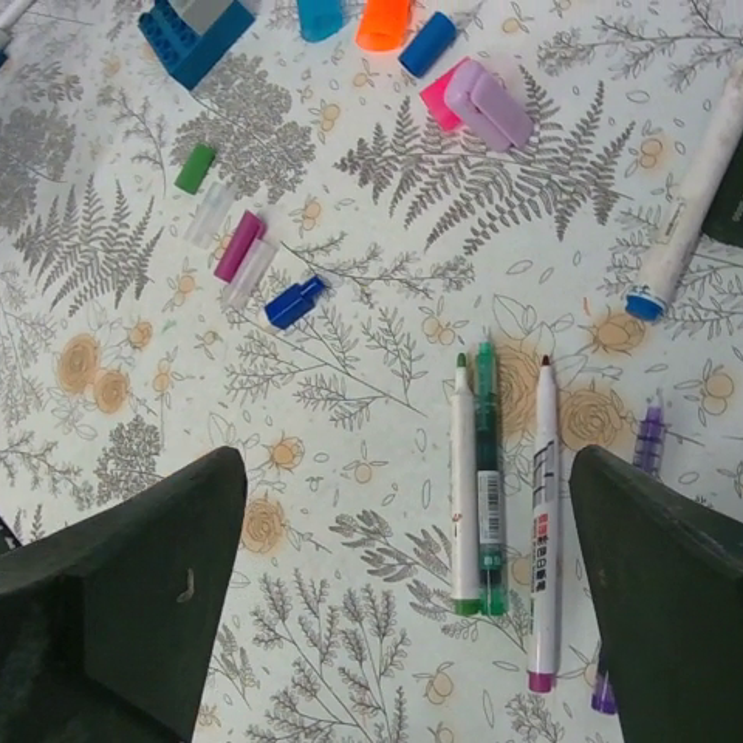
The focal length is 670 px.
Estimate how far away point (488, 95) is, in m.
0.29
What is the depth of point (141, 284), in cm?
42.1
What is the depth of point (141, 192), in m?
0.44
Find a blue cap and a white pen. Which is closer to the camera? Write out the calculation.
Blue cap: pixel (434, 39), depth ≈ 34.4 cm
White pen: pixel (542, 653), depth ≈ 25.7 cm
Compare the depths: 25.7 < 34.4
Closer: white pen
